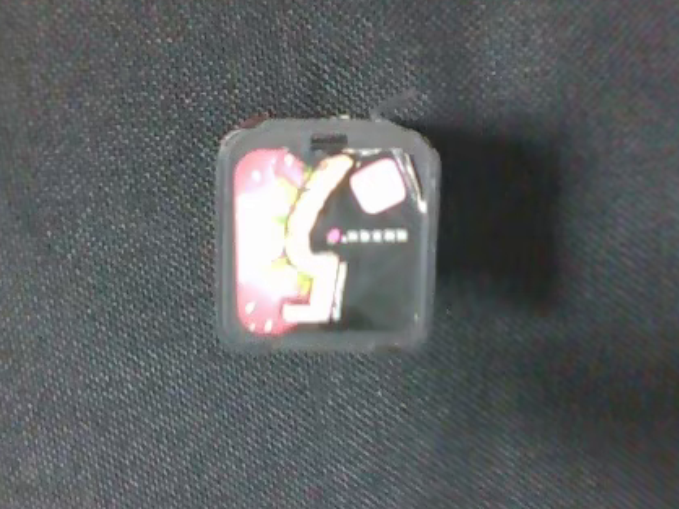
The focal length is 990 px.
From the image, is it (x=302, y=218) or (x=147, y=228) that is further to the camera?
(x=147, y=228)

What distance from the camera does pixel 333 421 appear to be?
27.7 centimetres

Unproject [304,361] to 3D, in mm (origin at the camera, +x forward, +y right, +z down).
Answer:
(274, -10, 30)

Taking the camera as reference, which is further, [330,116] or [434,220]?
[330,116]

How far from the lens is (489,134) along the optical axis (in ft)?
0.876

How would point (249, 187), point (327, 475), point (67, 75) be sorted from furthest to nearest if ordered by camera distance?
point (327, 475) → point (67, 75) → point (249, 187)

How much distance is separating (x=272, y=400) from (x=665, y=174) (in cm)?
12.3

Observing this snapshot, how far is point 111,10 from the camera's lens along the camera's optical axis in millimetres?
256

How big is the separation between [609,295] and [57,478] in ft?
0.532

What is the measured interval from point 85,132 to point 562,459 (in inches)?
6.29

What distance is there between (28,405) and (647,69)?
0.190 m

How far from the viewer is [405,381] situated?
0.276m

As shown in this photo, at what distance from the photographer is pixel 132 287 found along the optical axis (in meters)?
0.268

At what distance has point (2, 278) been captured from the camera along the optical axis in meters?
0.266

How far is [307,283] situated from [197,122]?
87mm

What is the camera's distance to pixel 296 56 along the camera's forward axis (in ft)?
0.855

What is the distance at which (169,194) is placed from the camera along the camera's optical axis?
0.264 metres

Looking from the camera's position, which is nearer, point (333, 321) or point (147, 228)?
point (333, 321)

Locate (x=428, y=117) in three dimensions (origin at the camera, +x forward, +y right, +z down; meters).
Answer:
(0.265, 0.023, -0.036)

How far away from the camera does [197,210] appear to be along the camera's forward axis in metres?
0.265

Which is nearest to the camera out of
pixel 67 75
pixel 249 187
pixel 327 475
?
pixel 249 187

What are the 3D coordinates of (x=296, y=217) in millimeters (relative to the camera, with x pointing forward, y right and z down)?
(189, -8, -7)

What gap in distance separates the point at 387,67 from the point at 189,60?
0.170 feet
